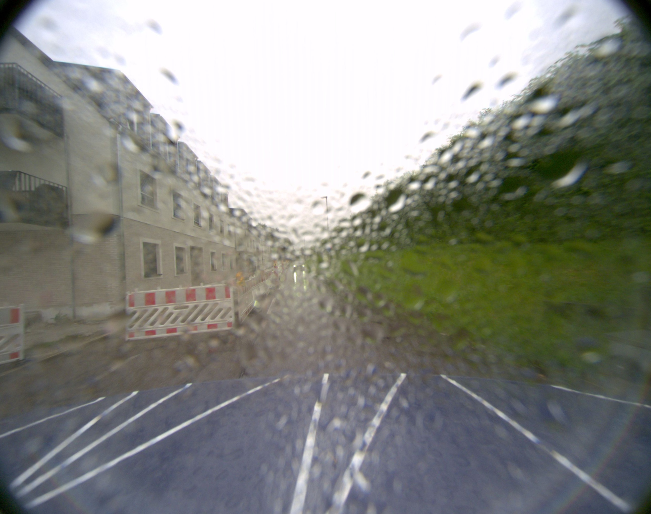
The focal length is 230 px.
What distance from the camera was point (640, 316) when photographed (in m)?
3.12

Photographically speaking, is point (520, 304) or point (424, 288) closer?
point (520, 304)

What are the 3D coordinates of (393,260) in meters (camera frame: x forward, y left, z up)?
(12.28, -3.57, -0.05)

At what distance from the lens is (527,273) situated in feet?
17.4

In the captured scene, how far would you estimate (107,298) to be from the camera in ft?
24.1

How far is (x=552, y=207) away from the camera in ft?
19.6

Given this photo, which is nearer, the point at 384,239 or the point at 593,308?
the point at 593,308

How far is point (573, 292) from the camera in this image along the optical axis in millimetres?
4219

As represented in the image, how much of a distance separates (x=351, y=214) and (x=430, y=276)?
787 inches

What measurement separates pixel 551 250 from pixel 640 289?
283 centimetres

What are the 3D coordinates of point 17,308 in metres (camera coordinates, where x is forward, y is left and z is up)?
(6.99, 9.45, -1.50)

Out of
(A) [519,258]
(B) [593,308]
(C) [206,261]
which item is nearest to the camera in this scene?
(B) [593,308]

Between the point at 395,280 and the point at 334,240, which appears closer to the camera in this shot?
the point at 395,280

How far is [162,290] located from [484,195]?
13.3 meters

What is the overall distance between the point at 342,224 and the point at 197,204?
16.4m

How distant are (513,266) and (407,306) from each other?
9.43 ft

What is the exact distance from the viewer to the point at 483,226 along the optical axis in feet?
27.4

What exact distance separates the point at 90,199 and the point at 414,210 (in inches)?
521

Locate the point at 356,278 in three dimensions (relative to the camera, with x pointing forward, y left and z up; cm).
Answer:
(1389, -177, -114)

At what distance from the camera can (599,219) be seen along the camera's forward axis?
520 centimetres

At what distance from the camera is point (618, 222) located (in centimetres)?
491

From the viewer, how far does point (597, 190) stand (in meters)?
5.07

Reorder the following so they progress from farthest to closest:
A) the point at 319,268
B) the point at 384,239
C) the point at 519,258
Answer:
the point at 319,268 > the point at 384,239 > the point at 519,258
